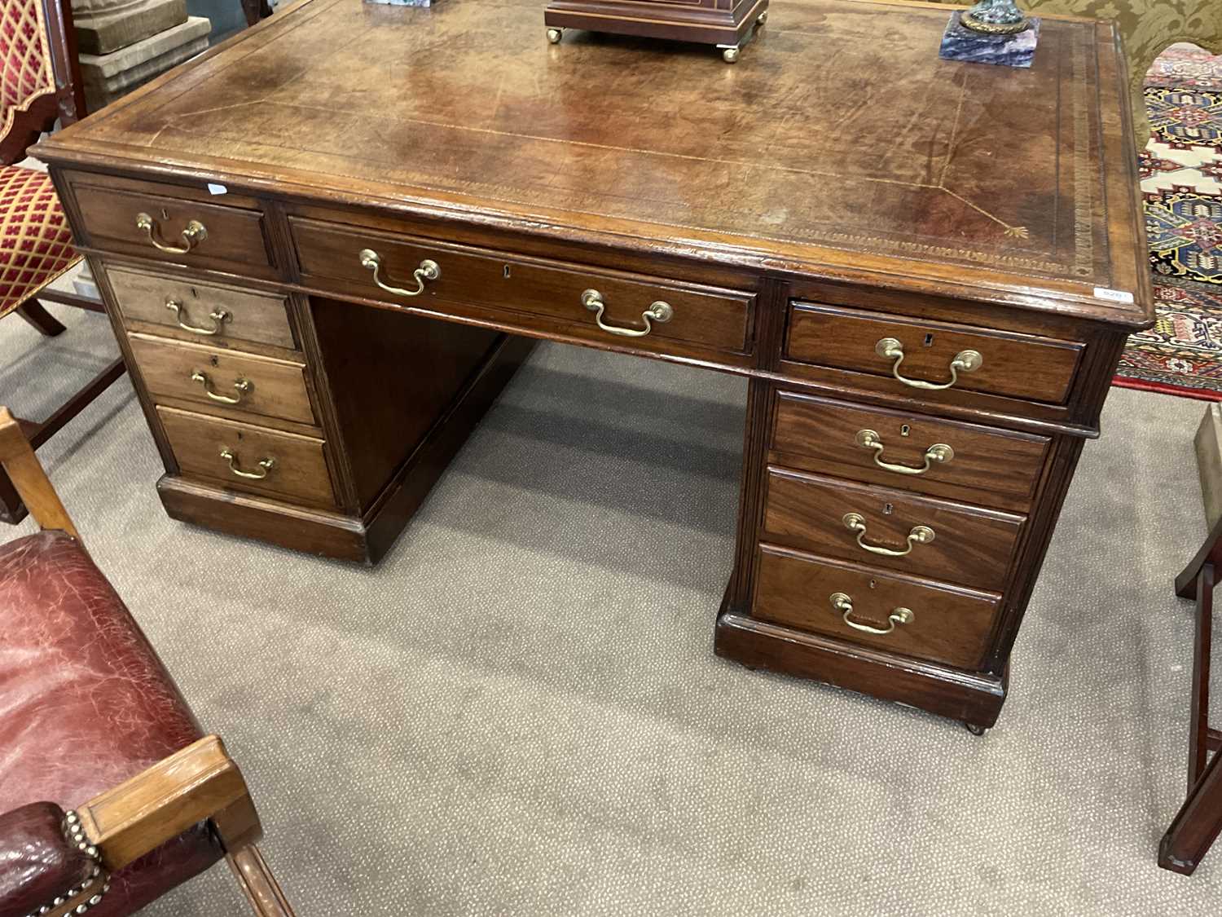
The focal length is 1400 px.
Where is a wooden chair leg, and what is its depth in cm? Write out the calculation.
Position in the image: (1200, 677)
Edges: (1190, 792), (1207, 562)
Span in pixels = √((1207 − 1190)² + (792 − 562)²) = 231 px
True span ≈ 38.8 cm
Distance from the camera = focal length × true span ÷ span in pixels = 1400 × 38.8 ÷ 231 = 235.2 cm
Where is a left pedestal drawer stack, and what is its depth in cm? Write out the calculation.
Position in the image: (226, 385)
Edges: (116, 266), (319, 508)
Span in pixels = √((319 − 116)² + (508 − 266)²) = 316 px
True span ≈ 57.1 cm
Distance from the camera = focal length × true span ÷ span in pixels = 1400 × 57.1 ÷ 316 = 253.0 cm
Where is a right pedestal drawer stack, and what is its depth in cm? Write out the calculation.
Position in the image: (903, 486)
Edges: (852, 684), (940, 324)
Span in pixels = √((940 − 852)² + (684 − 324)²) = 371 px
True span ≈ 57.5 cm
Distance from the camera = focal length × true span ÷ span in pixels = 1400 × 57.5 ÷ 371 = 217.0 cm
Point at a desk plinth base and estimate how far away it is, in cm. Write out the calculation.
Position in the image: (863, 669)
Edges: (716, 632), (1000, 706)
Span in pixels = √((1000 − 716)² + (706 − 632)²) = 293 px
True span ≈ 50.9 cm
Distance from the camera = focal length × true span ÷ span in pixels = 1400 × 50.9 ÷ 293 = 243.2 cm
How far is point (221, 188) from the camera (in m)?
2.21
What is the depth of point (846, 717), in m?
2.46
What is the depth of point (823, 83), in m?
2.41
